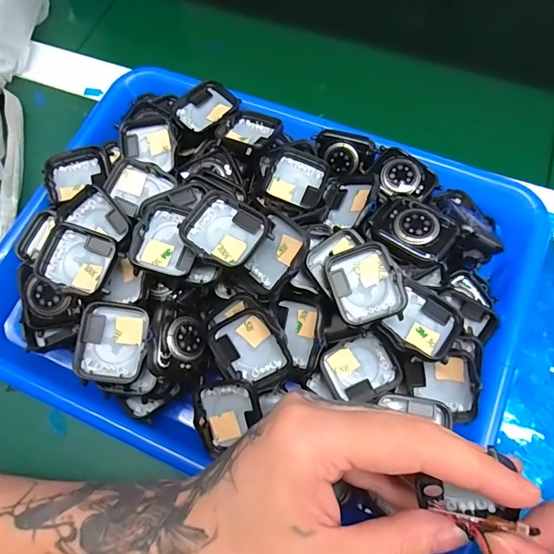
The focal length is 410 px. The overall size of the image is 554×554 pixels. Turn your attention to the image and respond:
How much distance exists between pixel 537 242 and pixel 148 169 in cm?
25.6

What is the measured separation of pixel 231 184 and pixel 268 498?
0.183 m

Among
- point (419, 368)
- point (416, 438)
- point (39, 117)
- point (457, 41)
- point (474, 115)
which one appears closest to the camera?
point (416, 438)

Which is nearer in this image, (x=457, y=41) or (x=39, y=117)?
(x=39, y=117)

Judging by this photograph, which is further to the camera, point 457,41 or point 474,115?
point 457,41

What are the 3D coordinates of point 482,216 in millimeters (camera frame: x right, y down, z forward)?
(142, -42, 288)

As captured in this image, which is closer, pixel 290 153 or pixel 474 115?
pixel 290 153

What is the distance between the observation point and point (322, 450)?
143 millimetres

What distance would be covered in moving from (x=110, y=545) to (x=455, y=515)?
0.139 meters

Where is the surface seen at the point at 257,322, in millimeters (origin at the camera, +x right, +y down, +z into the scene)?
(-11, 26, 233)

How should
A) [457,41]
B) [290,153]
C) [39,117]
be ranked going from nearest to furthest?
[290,153] → [39,117] → [457,41]

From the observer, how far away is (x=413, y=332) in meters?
0.239

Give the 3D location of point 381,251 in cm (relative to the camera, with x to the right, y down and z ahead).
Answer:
(5.9, -1.5, 23.6)

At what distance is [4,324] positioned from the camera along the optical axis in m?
0.281

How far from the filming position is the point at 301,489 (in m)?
0.145

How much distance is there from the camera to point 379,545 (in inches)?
6.07

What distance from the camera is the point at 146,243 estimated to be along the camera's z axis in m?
0.240

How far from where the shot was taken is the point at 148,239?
0.240m

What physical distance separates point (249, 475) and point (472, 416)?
0.149m

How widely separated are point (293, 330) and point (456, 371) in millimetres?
98

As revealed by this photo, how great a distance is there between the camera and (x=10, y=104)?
335 millimetres

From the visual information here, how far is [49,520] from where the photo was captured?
0.177 meters

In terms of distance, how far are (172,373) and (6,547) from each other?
10.0 cm
